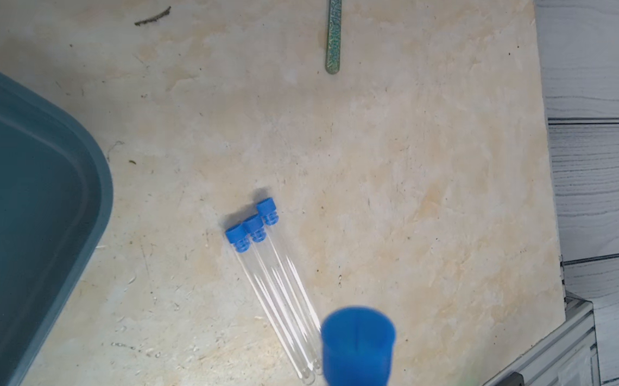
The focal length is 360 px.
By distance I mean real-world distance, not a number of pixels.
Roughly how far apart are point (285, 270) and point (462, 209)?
0.806 ft

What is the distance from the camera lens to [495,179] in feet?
1.552

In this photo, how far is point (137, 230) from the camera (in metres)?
0.284

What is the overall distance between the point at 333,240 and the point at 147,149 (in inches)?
7.05

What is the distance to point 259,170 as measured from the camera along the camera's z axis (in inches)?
12.83

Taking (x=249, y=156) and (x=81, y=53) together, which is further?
(x=249, y=156)

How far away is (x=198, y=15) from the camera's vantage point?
30.2 centimetres

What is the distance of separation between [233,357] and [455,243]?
28.5cm

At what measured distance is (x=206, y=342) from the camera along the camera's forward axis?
307 mm

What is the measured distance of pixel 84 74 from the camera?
0.881 feet

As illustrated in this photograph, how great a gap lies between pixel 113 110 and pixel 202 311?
0.158 metres

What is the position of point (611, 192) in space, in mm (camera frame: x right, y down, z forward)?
(483, -2, 540)

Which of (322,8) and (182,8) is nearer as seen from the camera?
(182,8)

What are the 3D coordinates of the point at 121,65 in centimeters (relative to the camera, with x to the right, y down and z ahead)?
(-13.4, -8.6, 27.9)

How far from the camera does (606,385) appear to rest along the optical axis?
0.613 meters

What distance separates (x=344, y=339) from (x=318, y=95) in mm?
300

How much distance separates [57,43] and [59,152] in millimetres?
68

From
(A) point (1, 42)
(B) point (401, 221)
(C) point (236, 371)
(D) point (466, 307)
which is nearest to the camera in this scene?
(A) point (1, 42)

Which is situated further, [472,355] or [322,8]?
[472,355]

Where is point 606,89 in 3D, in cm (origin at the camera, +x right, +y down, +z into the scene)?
(44.2, -14.5, 50.5)

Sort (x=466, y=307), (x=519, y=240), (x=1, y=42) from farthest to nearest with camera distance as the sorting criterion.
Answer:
(x=519, y=240) > (x=466, y=307) > (x=1, y=42)

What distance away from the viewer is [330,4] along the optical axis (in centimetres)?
35.4

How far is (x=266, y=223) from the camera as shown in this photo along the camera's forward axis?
32.2cm
